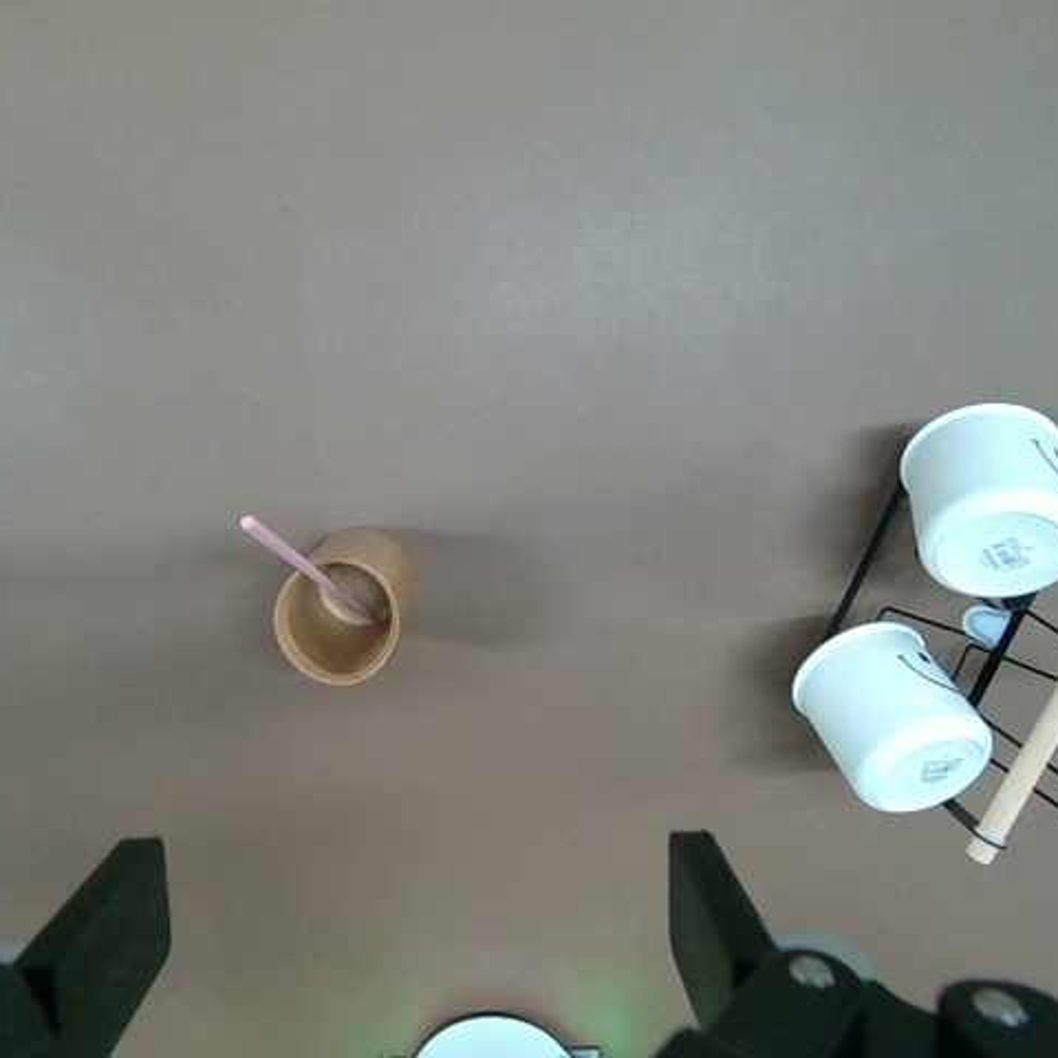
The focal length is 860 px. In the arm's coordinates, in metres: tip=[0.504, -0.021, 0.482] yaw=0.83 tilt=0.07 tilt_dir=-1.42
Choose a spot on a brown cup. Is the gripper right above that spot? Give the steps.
Brown cup: at (327, 640)
Going straight down, the gripper lands at: (485, 501)
Gap right in the image ≈ -0.108 m
Gap up in the image ≈ -0.085 m
Image right, in the arm's axes = (cos(yaw), sin(yaw)) = (cos(0.83), sin(0.83)) = (0.675, 0.738)
Image up, in the arm's axes = (-sin(yaw), cos(yaw)) = (-0.738, 0.675)
Move = gap right × image right + gap up × image up = -0.108 × (0.675, 0.738) + (-0.085) × (-0.738, 0.675) = (-0.010, -0.137) m
New position = tip + move = (0.504, -0.021) + (-0.010, -0.137) = (0.494, -0.158) m
Length of the move = √((-0.010)² + (-0.137)²) = 0.137 m
Lined up (within 0.02 m)? 0.137 ≥ 0.02, so no
